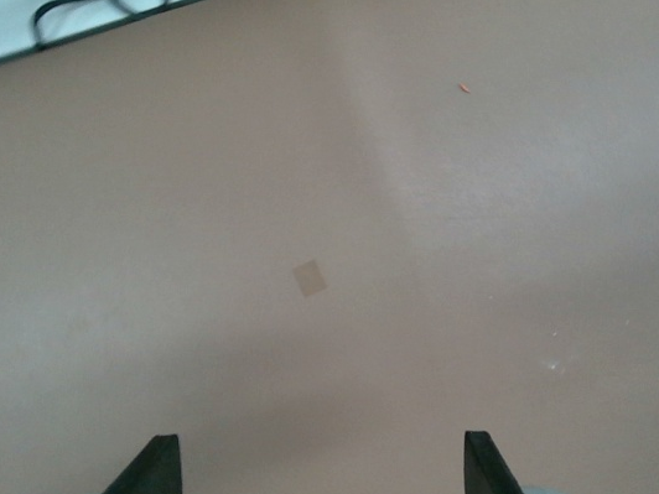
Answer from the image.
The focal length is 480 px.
Range to pixel (x=150, y=344)? Answer in millimetres. Roughly is fine. Say it as you would aloud.
Answer: four hundred sixty-three millimetres
Camera distance of pixel (x=197, y=485)? Answer in millimetres. Roughly is fine. Say it as you would aloud.
Answer: four hundred fifty-nine millimetres
How far are pixel (x=513, y=113) and pixel (x=100, y=386) from each other? Answer in millimetres. Roughly is fine. Say it as you would aloud.
Answer: four hundred seventy-one millimetres
Tell me how far it is between pixel (x=136, y=425) and pixel (x=150, y=344). Answer in millimetres. Roughly is fine. Say it as you would aloud.
Answer: seventy-nine millimetres
How far would I have to move to get from pixel (x=105, y=186) to pixel (x=197, y=485) in a straight line? Answer in millimetres. Roughly is fine. Say it as you would aloud.
Answer: two hundred ninety-nine millimetres
Check whether the distance from the camera to pixel (x=513, y=113) is below 300 millimetres.
Answer: no
Estimate how far from the lens pixel (x=105, y=186) is. Answer in millimetres. Roughly is fine. Say it as you would aloud.
Answer: four hundred sixty-eight millimetres
distance camera pixel (x=302, y=1)
Answer in millimetres. Roughly is fine. Say it as you would aloud.
Answer: four hundred sixty-one millimetres
